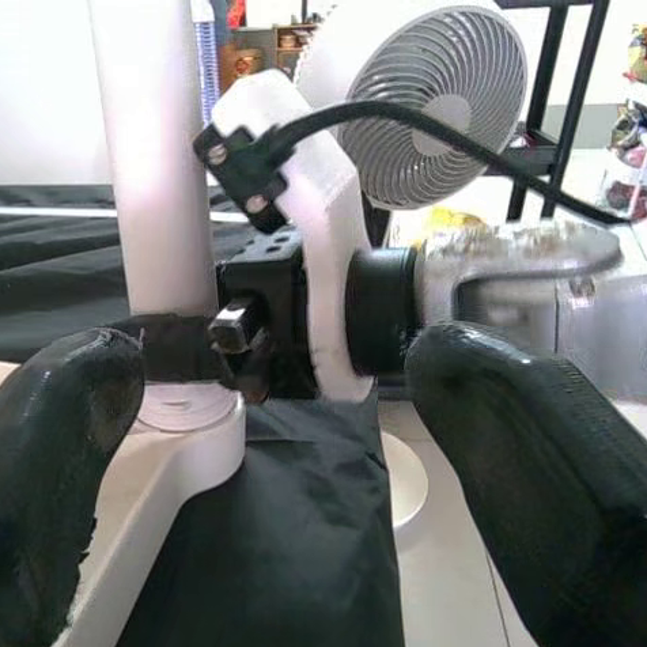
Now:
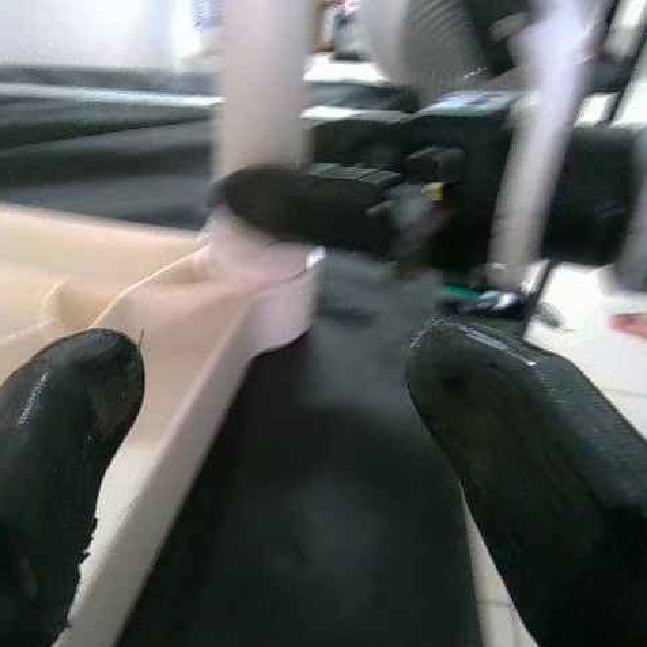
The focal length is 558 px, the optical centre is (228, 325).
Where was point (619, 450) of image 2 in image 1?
on the gripper
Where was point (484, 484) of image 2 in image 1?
on the gripper
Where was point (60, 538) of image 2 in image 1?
on the gripper
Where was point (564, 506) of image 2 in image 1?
on the gripper
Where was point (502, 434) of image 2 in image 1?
on the gripper
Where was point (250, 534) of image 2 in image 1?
out of view
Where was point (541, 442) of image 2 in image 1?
on the gripper
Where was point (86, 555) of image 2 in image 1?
on the gripper
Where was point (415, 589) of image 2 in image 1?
out of view
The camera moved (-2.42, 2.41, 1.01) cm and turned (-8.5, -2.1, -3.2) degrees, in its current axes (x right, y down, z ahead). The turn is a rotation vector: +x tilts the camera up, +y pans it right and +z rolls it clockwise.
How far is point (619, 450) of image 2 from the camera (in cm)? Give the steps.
In image 1: it moves with the camera, so can't triangulate
Depth by eye ≈ 6.0 cm
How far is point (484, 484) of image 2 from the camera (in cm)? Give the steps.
In image 1: it moves with the camera, so can't triangulate
Depth by eye ≈ 7.8 cm
